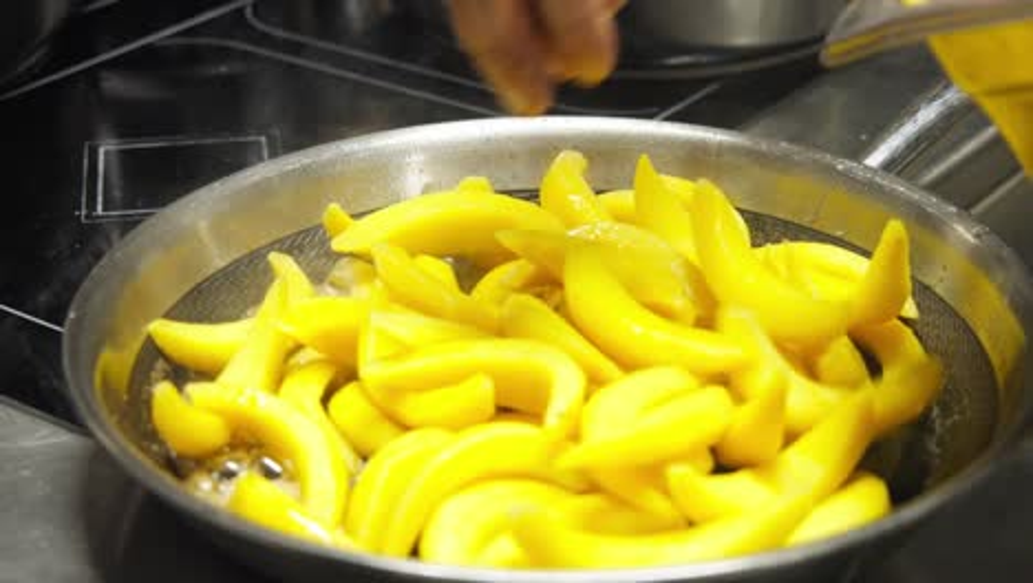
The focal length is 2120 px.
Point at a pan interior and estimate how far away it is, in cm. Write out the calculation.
Pixel: (888, 458)
Edges: (173, 312), (994, 391)
Size in the image = √((994 − 173)² + (391 − 312)²) = 825 px
Physical size ≈ 23.0 cm
Depth = focal length × physical size ÷ size in the image = 2120 × 23.0 ÷ 825 = 59.1 cm
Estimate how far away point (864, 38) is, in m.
0.529
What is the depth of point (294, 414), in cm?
56.1
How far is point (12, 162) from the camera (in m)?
0.828
